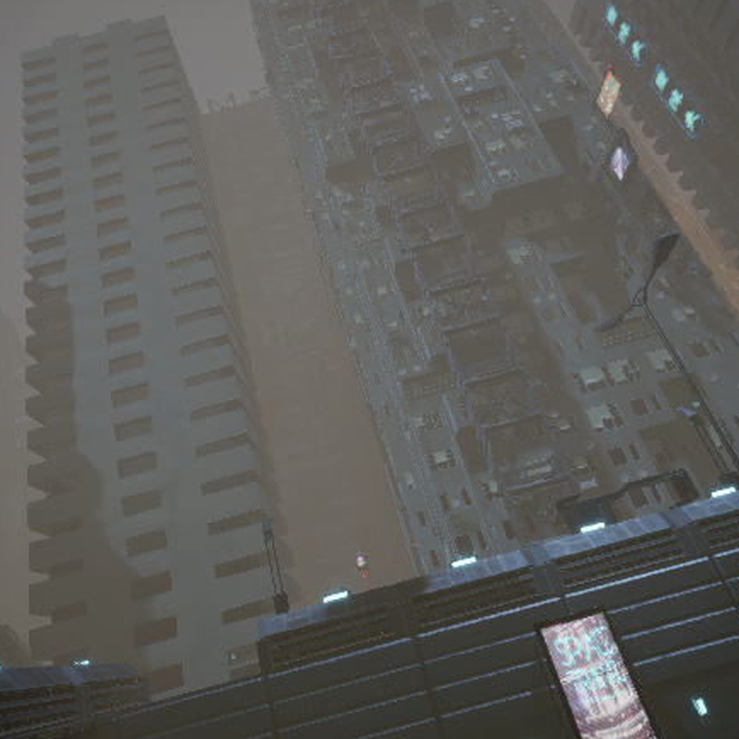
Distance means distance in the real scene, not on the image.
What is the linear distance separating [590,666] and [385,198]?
3876cm

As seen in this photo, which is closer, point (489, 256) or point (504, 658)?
point (504, 658)

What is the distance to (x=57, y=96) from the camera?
59957 millimetres

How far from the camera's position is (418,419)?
1587 inches

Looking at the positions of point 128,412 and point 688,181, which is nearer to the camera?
point 128,412

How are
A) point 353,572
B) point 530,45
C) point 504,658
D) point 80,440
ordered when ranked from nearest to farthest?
point 504,658 → point 80,440 → point 530,45 → point 353,572

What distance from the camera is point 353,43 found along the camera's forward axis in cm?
5651

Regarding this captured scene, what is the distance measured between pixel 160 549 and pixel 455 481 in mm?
21182

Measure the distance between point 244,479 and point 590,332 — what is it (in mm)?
28441

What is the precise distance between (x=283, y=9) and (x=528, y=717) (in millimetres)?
70749

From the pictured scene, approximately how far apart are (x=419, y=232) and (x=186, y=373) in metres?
22.3

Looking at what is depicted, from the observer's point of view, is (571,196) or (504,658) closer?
(504,658)

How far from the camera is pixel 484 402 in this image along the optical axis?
39.0m

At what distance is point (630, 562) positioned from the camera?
73.0ft

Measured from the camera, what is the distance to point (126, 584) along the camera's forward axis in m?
35.2

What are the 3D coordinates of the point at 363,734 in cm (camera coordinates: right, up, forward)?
(-24, -1362, 1924)

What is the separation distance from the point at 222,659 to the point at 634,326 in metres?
38.6

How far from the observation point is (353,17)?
61.6 m

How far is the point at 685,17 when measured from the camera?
62.3 m

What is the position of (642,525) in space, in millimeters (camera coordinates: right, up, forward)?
(11259, -6564, 23080)

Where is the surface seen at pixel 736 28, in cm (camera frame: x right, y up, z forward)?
(3436, 3188, 5730)

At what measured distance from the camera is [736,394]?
4030cm

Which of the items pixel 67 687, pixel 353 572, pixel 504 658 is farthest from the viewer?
pixel 353 572
